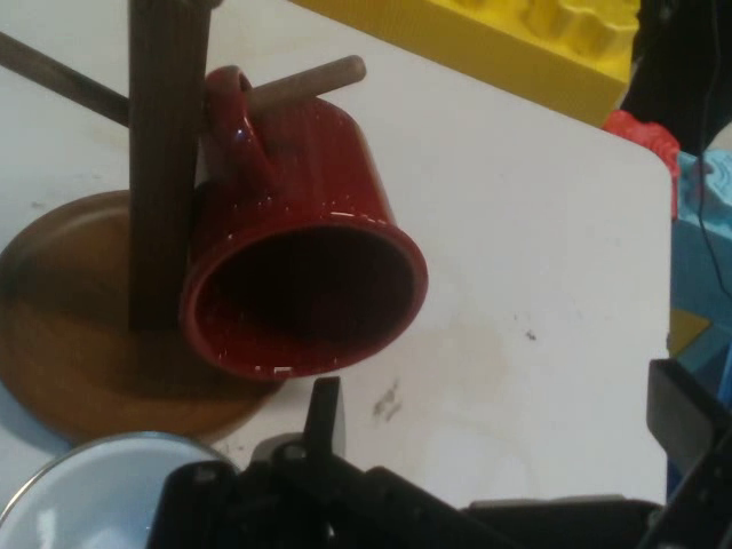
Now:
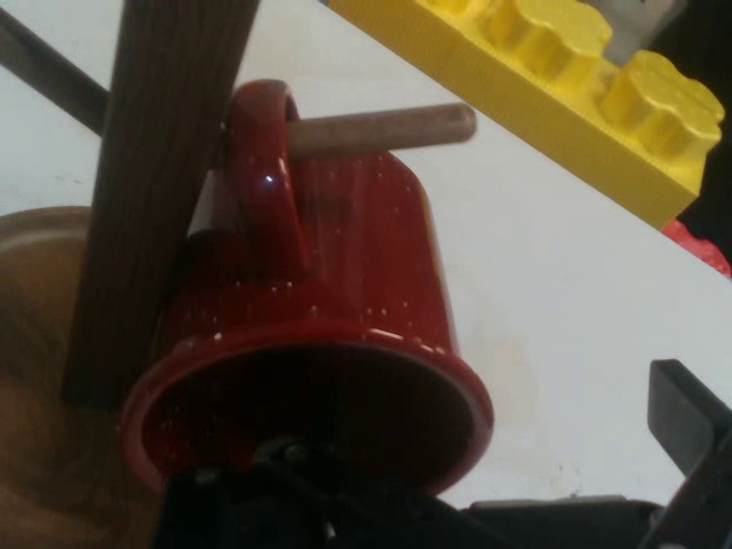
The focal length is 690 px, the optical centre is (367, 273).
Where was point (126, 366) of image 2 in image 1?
[172, 291]
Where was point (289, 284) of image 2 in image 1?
[269, 198]
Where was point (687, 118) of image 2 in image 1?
[606, 15]
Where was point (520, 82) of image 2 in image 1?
[451, 16]
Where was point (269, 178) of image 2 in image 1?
[239, 131]
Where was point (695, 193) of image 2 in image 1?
[626, 81]
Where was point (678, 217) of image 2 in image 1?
[622, 107]
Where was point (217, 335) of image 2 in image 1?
[230, 236]
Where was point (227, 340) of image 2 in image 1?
[236, 238]
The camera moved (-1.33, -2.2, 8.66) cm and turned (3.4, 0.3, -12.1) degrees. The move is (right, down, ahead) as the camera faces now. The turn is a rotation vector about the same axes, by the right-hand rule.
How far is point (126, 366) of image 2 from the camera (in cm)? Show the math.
Same point in image 1: (172, 291)
Lens distortion: small
With the camera's turn undone = (172, 291) rotated by (-3.4, -0.3, 12.1) degrees = (164, 290)
Disparity in y = 290 - 366 = -76 px
Pixels from centre = 290 - 273 = 17 px
Depth = (focal length · move down - pixels from centre · move ahead) / disparity = (690 · (-2.2) - 17 · 8.66) / (-76) = (-1518 - 147.22) / (-76) = -1665.22 / (-76) = 21.9 cm
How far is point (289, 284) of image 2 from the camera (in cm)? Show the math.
Same point in image 1: (269, 198)
Lens distortion: small
With the camera's turn undone = (269, 198) rotated by (-3.4, -0.3, 12.1) degrees = (279, 220)
Disparity in y = 220 - 284 = -64 px
Pixels from centre = 220 - 273 = -53 px
Depth = (focal length · move down - pixels from centre · move ahead) / disparity = (690 · (-2.2) - (-53) · 8.66) / (-64) = (-1518 - (-458.98)) / (-64) = -1059.02 / (-64) = 16.5 cm
